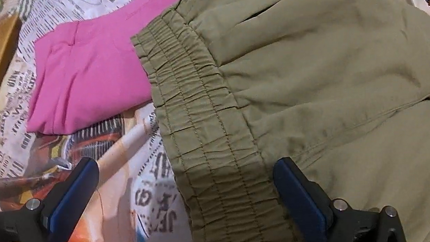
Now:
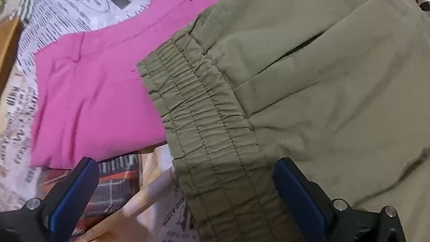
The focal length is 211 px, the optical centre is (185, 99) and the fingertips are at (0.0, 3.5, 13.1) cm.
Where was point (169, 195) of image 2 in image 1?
[144, 146]
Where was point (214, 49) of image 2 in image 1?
[195, 20]
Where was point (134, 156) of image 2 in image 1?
[118, 120]
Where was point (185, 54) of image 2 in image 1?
[170, 25]
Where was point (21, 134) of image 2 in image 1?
[20, 108]
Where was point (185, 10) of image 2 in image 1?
out of view
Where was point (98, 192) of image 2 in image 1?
[85, 154]
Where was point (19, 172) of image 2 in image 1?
[16, 139]
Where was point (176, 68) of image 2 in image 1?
[162, 37]
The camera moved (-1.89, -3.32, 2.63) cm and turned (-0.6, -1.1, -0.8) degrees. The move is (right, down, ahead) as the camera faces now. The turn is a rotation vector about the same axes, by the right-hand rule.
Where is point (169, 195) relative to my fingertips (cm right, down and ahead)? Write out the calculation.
Same point in image 1: (144, 146)
Lens distortion: too large to triangulate
Depth by eye ≈ 14.0 cm
Right of the camera ≈ -1.1 cm
Down from the camera ≈ 6.9 cm
Offset = (right, down, depth) - fingertips = (-1.1, 6.9, 14.0) - (0.0, 3.5, 13.1) = (-1.1, 3.4, 0.9) cm
If I closed now, would that point be between the fingertips? no
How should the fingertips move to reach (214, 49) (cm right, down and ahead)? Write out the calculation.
Same point in image 1: (195, 20)
Lens distortion: too large to triangulate
Depth by eye ≈ 14.1 cm
Right of the camera = (x - centre x) · depth / focal length = (214 - 185) · 14.1 / 211 = 1.9 cm
Down from the camera = (y - centre y) · depth / focal length = (49 - 99) · 14.1 / 211 = -3.3 cm
Offset = (right, down, depth) - fingertips = (1.9, -3.3, 14.1) - (0.0, 3.5, 13.1) = (1.9, -6.8, 1.0) cm
If I closed now, would that point be between the fingertips? no
